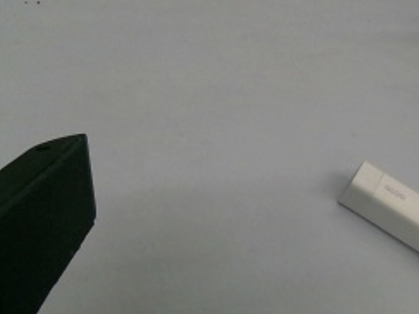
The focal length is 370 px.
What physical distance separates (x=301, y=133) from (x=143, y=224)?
0.107 m

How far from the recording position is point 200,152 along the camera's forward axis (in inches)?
8.04

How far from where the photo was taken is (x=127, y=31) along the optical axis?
255 mm

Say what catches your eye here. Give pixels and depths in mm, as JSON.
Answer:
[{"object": "white bar", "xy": [416, 225], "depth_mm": 173}]

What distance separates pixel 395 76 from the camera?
26.8cm

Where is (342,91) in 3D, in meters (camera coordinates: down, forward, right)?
(-0.045, 0.249, 0.092)

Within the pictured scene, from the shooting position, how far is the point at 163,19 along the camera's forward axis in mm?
269

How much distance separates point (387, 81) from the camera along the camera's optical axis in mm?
263

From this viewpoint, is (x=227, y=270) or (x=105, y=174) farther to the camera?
(x=105, y=174)

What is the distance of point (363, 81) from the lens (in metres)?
0.259

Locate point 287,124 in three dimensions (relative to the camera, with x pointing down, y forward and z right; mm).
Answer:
(-20, 224, 48)

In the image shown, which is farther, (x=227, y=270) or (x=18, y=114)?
(x=18, y=114)

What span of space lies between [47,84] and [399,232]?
0.677ft

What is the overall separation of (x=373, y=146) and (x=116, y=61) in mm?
169

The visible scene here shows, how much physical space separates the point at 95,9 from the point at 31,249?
0.763 ft

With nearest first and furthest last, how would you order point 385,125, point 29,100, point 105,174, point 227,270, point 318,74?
point 227,270 → point 105,174 → point 29,100 → point 385,125 → point 318,74

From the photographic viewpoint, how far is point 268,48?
0.266 metres

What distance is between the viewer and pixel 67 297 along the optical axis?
15.5 cm
